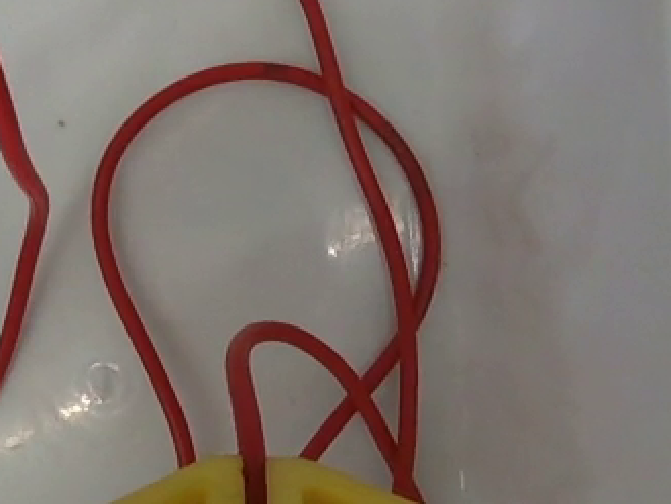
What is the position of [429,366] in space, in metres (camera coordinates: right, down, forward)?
(0.017, 0.020, 0.150)

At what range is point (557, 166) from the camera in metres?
0.123

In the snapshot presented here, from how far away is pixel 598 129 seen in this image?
10.9 cm

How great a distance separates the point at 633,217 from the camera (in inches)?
3.99

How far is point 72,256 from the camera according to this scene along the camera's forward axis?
0.146m

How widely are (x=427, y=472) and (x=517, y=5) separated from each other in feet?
0.271

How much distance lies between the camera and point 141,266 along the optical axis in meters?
0.147

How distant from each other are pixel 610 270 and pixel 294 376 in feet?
0.206

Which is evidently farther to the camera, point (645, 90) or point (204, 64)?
point (204, 64)

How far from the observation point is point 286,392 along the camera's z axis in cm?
14.9

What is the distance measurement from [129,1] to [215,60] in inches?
0.78

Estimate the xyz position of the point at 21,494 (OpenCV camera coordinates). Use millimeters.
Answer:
(-58, 45, 146)

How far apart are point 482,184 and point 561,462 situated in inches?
1.88

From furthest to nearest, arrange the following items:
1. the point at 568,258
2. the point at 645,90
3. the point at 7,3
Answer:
the point at 7,3, the point at 568,258, the point at 645,90

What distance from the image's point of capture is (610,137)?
105 millimetres

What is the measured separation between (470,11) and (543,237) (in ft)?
0.138

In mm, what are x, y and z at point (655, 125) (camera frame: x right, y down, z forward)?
(36, -15, 95)

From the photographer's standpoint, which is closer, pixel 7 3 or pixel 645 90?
pixel 645 90

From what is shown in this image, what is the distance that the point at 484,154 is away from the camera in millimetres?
144

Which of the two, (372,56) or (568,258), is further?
(372,56)

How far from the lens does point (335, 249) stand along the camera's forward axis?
0.489 ft

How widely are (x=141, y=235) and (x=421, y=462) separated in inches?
2.57

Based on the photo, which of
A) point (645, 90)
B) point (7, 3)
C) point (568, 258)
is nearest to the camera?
point (645, 90)
